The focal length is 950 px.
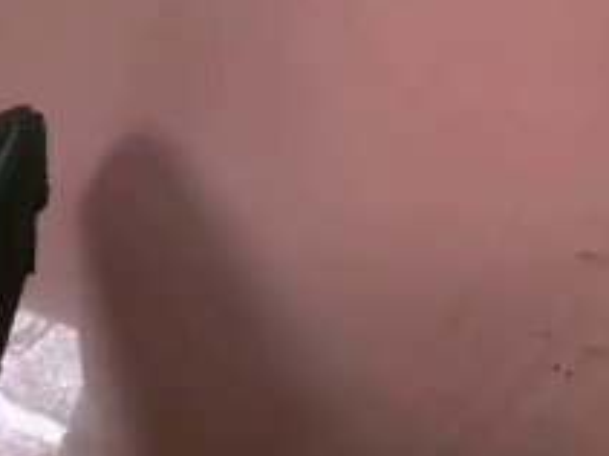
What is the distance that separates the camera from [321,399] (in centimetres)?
13.4

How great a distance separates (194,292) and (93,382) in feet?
0.066

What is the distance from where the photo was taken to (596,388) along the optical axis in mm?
124

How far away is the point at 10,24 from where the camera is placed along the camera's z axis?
15.6cm

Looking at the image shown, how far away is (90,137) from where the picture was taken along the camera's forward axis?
0.152 metres

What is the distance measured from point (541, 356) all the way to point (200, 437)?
0.050 meters

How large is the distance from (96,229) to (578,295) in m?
0.074

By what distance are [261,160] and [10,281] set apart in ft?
0.154

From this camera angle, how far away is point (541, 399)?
12.6cm

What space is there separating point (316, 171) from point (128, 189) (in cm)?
3.0

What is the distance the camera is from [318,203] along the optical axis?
14.2cm

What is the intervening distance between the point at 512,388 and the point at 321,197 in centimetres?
3.9

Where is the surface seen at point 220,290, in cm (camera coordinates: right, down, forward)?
(-1.2, 0.9, 14.3)

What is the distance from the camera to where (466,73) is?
0.458 feet

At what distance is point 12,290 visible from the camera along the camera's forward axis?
0.367 feet

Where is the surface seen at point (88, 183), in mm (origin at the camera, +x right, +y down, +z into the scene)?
(-34, -7, 151)

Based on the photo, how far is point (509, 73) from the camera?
0.138 meters

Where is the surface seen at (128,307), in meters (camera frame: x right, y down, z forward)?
(-0.027, 0.012, 0.147)
